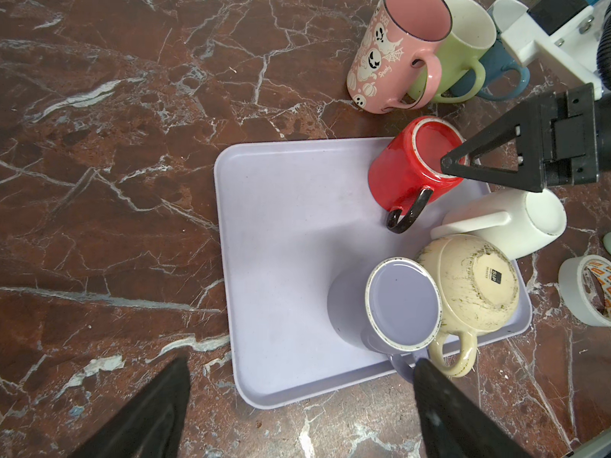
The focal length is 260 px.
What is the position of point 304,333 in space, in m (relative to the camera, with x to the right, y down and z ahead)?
(-0.001, 0.106, 0.281)

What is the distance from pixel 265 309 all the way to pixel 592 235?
534 mm

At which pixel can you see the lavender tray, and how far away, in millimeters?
(277, 238), 302 millimeters

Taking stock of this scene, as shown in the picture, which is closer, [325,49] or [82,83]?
[82,83]

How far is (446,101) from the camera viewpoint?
0.377 metres

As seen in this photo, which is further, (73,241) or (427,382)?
(73,241)

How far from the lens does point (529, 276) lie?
0.370 metres

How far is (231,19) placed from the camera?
1.239 feet

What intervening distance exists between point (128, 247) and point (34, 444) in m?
0.165

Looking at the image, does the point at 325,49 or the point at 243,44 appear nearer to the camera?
the point at 243,44

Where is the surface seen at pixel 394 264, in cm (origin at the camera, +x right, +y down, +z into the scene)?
(8.0, 3.0, 23.1)

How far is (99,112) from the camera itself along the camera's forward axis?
0.984 feet

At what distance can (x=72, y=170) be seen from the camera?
277mm

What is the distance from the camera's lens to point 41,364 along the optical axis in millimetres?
229

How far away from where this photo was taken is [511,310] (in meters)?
0.244

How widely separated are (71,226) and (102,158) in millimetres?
76

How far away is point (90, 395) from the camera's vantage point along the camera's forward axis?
23.1 centimetres

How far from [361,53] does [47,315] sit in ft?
1.424
